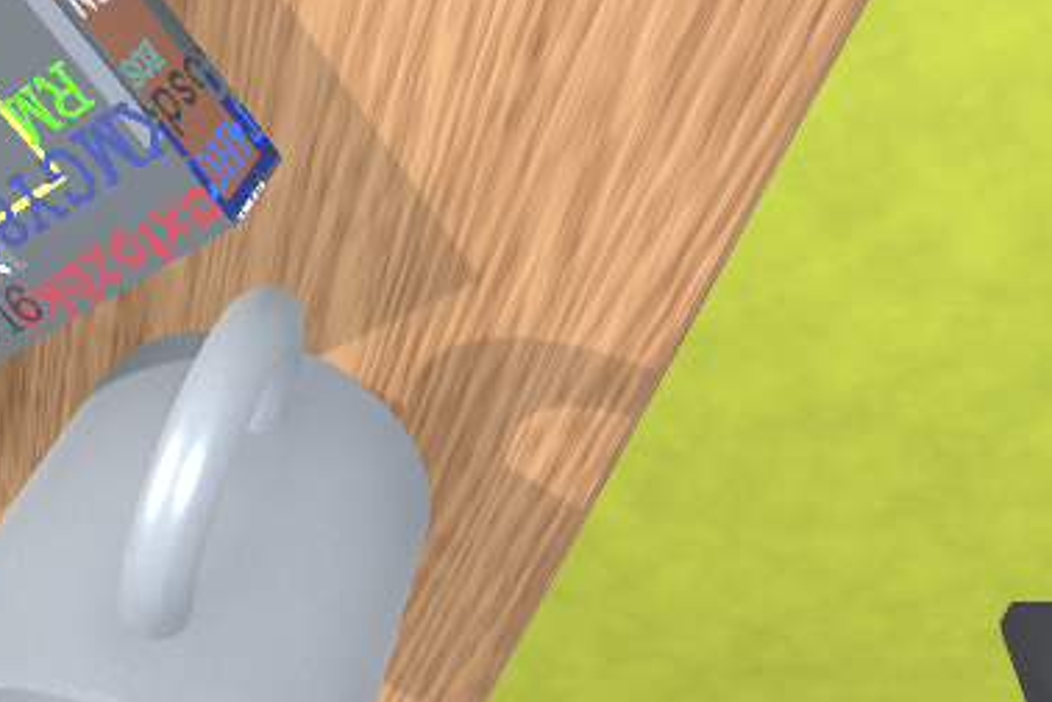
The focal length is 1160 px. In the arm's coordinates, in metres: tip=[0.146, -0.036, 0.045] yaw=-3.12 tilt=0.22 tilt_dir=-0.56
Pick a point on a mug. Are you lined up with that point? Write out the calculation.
Mug: at (201, 672)
Where the gripper would land: (562, 206)
Offset right in the image ≈ -0.040 m
Offset up in the image ≈ -0.036 m
Image right, in the arm's axes = (cos(yaw), sin(yaw)) = (cos(-3.12), sin(-3.12)) = (-1.000, -0.022)
Image up, in the arm's axes = (-sin(yaw), cos(yaw)) = (0.022, -1.000)
Move = offset right * image right + offset up * image up = -0.040 * (-1.000, -0.022) + (-0.036) * (0.022, -1.000) = (0.039, 0.037) m
New position = tip + move = (0.146, -0.036) + (0.039, 0.037) = (0.185, 0.001) m
Distance to move = sqrt(0.039^2 + 0.037^2) = 0.054 m
Lined up (within 0.02 m)? 0.054 >= 0.02, so no
